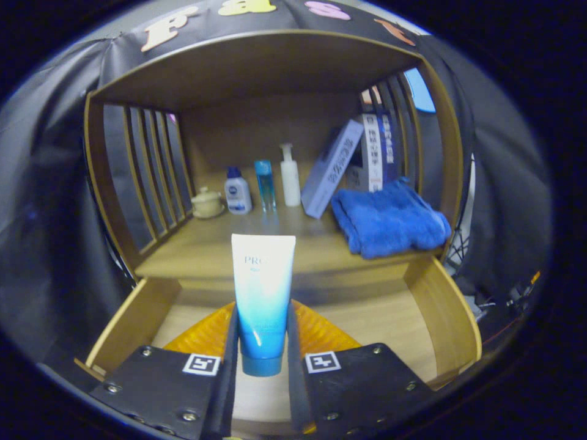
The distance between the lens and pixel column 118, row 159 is 42.6 cm.
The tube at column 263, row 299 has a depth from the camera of 11.2 cm.
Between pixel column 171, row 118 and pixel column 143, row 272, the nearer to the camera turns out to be pixel column 143, row 272.
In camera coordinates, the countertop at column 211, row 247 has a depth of 33.3 cm.
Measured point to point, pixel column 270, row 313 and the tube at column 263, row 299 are 1.2 cm apart.
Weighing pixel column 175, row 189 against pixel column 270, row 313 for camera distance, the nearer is pixel column 270, row 313.
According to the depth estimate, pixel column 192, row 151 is 49.5 cm from the camera.
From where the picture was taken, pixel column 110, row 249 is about 48.5 cm away.
